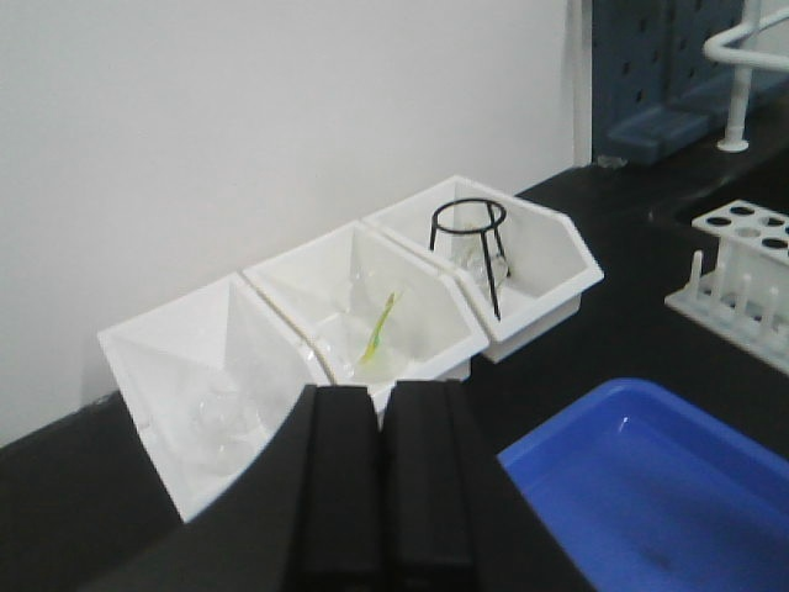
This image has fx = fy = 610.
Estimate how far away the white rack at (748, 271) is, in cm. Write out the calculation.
Real size ≈ 14.1 cm
Endpoints: (726, 338), (770, 209)
Apparent size = sqrt((770 - 726)^2 + (338 - 209)^2) = 136 px
Depth = focal length * real size / apparent size = 610 * 14.1 / 136 = 63.2 cm
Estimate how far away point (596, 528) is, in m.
0.476
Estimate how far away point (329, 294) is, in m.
0.735
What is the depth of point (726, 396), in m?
0.562
